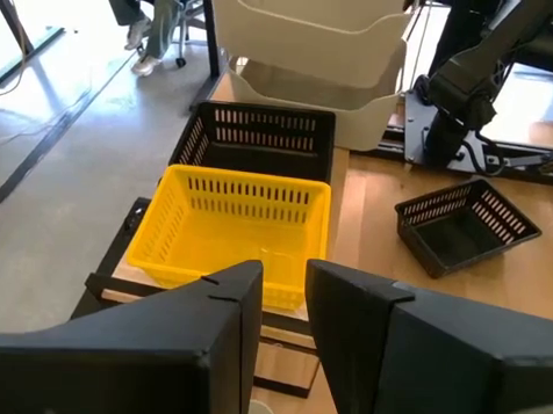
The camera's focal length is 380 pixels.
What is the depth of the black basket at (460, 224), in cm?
54.0
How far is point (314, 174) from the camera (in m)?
0.441
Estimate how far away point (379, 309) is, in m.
0.065
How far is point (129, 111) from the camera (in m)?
2.486
